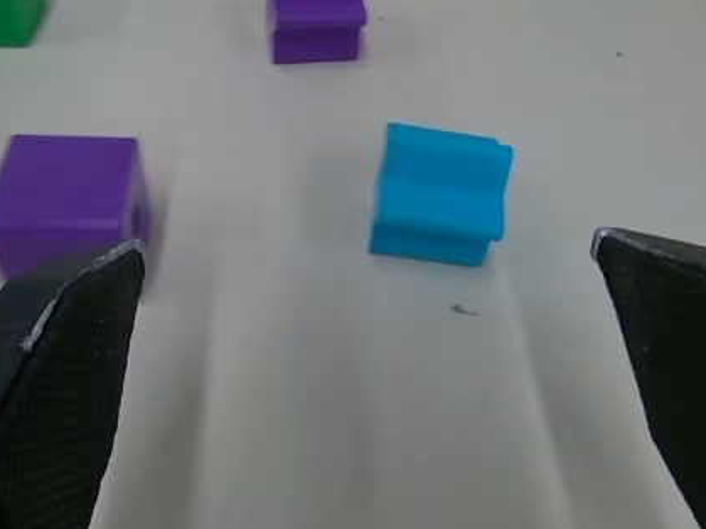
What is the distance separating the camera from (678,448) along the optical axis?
0.09m

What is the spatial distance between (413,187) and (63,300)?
0.347 ft

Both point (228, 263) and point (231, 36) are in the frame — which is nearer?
point (228, 263)

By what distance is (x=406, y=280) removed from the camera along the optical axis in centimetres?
17.1

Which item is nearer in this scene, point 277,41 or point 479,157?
point 479,157

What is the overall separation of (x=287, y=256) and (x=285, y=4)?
0.313 feet

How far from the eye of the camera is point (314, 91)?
22.5 cm

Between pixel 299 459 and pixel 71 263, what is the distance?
75 millimetres

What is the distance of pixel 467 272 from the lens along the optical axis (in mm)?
175

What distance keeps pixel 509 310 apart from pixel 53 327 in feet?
0.41

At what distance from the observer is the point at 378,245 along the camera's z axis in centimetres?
17.0

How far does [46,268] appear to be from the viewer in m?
0.08

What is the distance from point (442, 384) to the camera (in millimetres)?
154

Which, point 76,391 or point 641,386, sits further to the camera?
point 641,386

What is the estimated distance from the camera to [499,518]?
13.5cm

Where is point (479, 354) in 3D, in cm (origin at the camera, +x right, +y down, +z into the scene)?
(2.9, 2.1, 16.0)

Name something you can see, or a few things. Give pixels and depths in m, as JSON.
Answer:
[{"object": "purple block", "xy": [64, 201], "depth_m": 0.136}, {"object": "light blue block", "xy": [440, 194], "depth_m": 0.162}]

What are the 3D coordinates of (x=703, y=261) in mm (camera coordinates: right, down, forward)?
(42, 0, 82)
